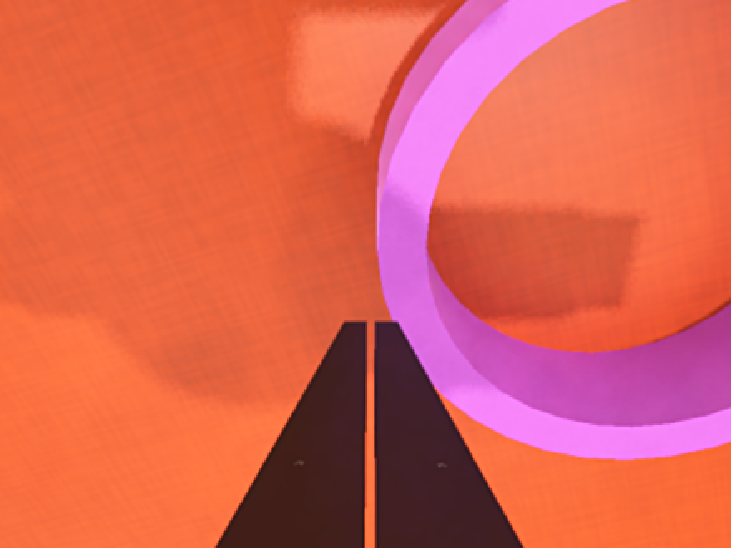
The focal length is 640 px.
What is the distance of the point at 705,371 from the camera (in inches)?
5.04

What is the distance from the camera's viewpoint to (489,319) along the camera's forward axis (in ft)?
0.455

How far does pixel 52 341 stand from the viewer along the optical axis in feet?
0.468

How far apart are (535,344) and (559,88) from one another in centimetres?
5.5

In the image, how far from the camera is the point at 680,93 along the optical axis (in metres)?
0.116

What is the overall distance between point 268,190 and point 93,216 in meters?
0.036

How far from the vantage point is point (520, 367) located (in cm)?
13.1

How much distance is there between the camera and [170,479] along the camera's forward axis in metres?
0.162

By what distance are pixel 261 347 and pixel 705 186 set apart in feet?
0.315

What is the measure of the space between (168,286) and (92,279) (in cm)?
1.6

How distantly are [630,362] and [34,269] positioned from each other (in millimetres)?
128

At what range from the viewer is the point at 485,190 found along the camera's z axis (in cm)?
12.5

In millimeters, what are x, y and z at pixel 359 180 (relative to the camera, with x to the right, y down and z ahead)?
(-1, -18, 124)

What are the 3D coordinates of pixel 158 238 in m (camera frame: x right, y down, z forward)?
(-0.043, -0.007, 0.131)

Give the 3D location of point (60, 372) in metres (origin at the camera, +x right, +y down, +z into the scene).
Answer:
(-0.070, 0.023, 0.147)

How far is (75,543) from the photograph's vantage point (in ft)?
0.568

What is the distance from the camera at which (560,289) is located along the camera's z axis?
0.443 ft
